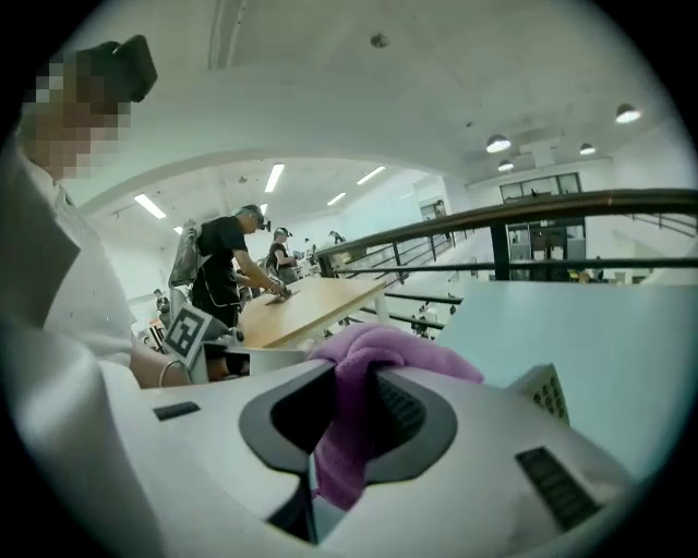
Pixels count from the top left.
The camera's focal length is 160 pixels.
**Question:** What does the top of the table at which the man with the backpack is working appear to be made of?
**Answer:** The tabletop appears to be made of light-coloured wood.

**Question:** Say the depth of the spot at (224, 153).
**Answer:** approximately 1.11 m

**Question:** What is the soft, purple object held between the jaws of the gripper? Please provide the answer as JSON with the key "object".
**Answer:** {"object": "cloth"}

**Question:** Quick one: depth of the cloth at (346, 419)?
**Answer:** approximately 0.09 m

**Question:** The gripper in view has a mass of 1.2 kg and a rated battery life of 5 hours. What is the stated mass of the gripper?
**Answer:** The stated mass of the gripper is 1.2 kg.

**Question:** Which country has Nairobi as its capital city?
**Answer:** Nairobi is the capital city of Kenya.

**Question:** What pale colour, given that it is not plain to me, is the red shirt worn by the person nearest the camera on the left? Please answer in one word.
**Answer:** White

